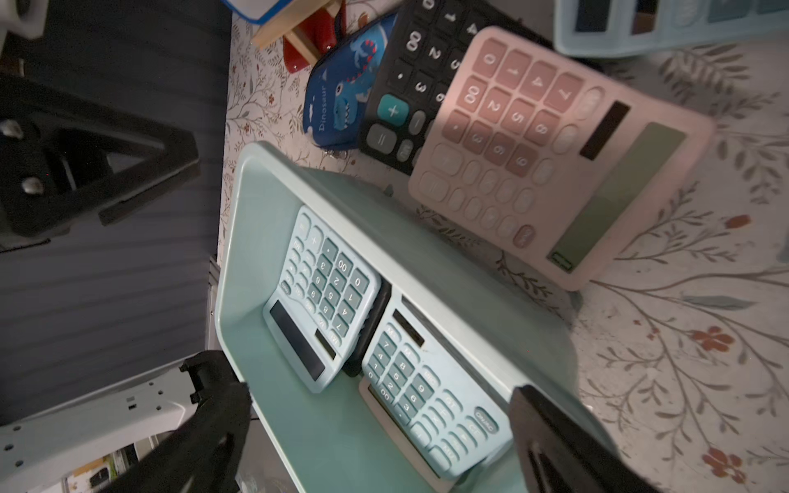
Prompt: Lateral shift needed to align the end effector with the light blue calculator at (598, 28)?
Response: The side-to-side move that centers the gripper on the light blue calculator at (598, 28) is 13.2 cm to the right.

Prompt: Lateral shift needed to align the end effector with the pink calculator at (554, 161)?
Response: The side-to-side move that centers the gripper on the pink calculator at (554, 161) is 11.8 cm to the right.

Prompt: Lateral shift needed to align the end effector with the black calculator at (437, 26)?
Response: The side-to-side move that centers the gripper on the black calculator at (437, 26) is 3.5 cm to the right.

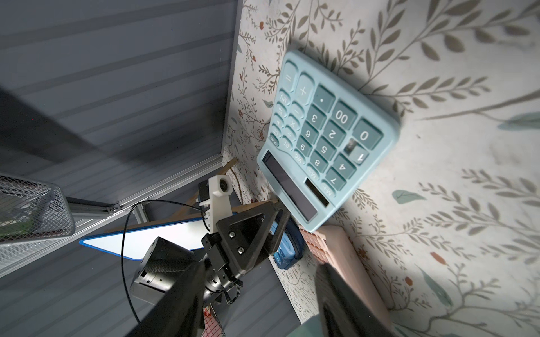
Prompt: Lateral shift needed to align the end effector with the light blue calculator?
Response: The side-to-side move that centers the gripper on the light blue calculator is 5.7 cm to the right.

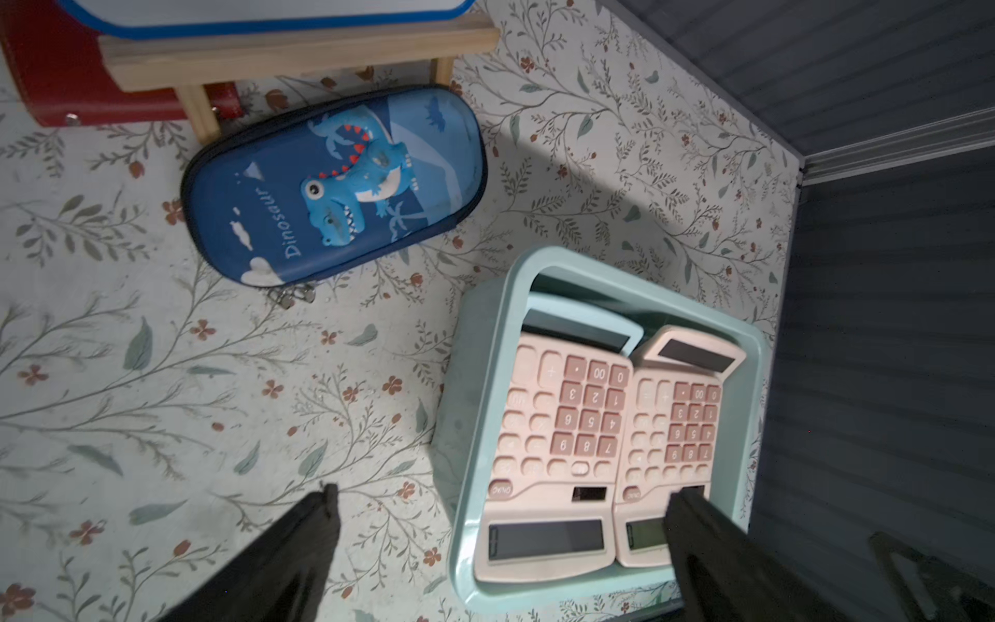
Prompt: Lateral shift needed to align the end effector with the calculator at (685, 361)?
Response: The side-to-side move that centers the gripper on the calculator at (685, 361) is 16.7 cm to the right.

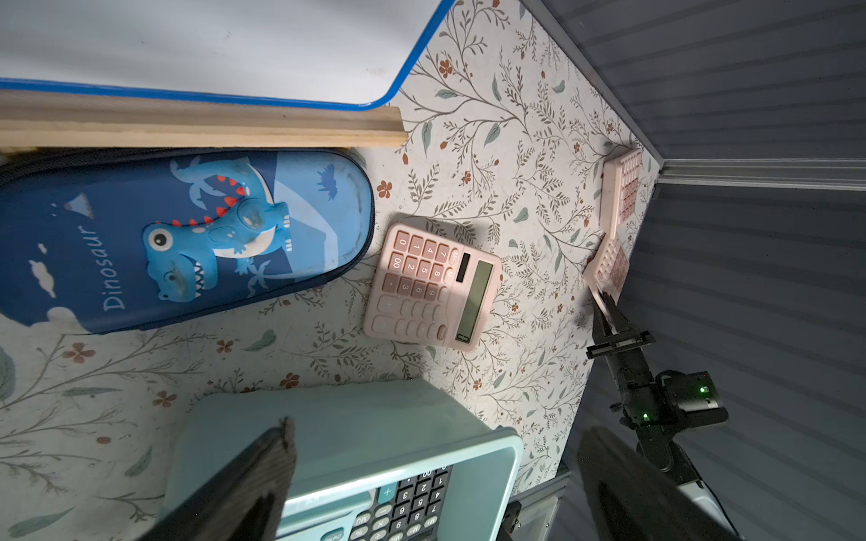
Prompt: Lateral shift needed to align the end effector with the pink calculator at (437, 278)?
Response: The side-to-side move that centers the gripper on the pink calculator at (437, 278) is 0.6 cm to the right.

